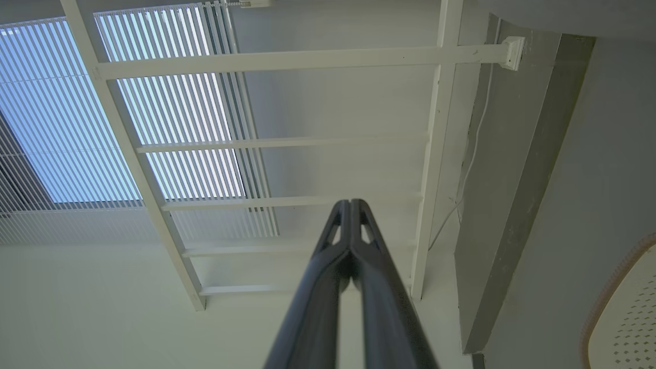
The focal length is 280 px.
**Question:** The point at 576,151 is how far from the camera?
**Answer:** About 55.5 centimeters.

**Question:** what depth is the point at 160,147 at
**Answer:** Around 80.8 centimeters.

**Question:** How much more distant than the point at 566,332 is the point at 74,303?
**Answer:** by 58.6 centimeters

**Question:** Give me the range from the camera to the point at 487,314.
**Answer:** 89.9 centimeters or so.

